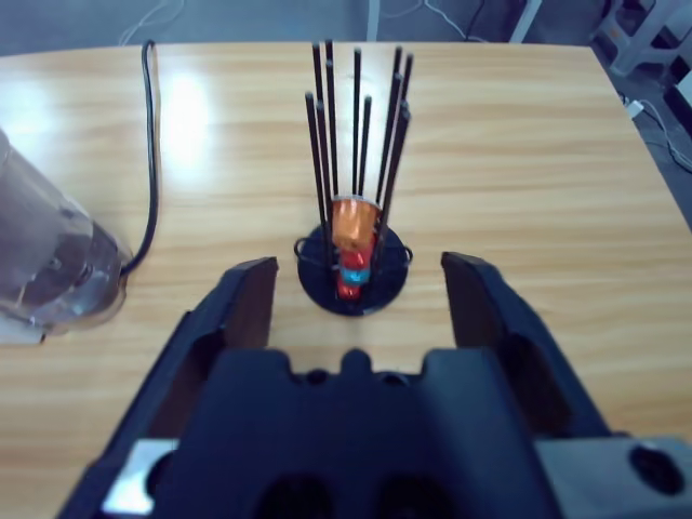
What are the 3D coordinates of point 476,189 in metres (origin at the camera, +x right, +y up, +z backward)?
(0.140, 0.098, -0.371)

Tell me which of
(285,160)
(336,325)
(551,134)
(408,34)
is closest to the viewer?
(336,325)

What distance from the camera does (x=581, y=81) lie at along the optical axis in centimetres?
45.9

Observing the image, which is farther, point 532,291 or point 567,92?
point 567,92

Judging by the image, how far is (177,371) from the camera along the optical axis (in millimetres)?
68

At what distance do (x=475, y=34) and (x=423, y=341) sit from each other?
2.066 metres

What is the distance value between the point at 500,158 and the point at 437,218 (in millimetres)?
125

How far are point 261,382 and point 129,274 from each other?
327 millimetres

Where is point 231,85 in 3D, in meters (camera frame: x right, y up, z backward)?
(-0.161, 0.247, -0.419)

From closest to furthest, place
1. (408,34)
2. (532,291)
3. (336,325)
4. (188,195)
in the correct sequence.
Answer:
(336,325) < (532,291) < (188,195) < (408,34)

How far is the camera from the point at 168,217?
33.8cm

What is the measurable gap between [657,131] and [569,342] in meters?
1.924

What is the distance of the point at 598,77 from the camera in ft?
1.526

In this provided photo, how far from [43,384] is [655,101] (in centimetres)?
247.6

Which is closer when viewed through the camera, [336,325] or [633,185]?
[336,325]

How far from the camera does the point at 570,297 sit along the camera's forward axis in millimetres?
322

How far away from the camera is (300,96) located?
1.370 ft

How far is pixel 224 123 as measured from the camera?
0.393m

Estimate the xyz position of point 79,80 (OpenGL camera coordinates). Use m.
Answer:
(-0.365, 0.258, -0.412)

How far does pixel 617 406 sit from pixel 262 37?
199.0 centimetres

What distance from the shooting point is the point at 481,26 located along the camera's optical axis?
1.758 metres

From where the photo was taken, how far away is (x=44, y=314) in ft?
0.804

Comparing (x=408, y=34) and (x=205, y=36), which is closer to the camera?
(x=205, y=36)
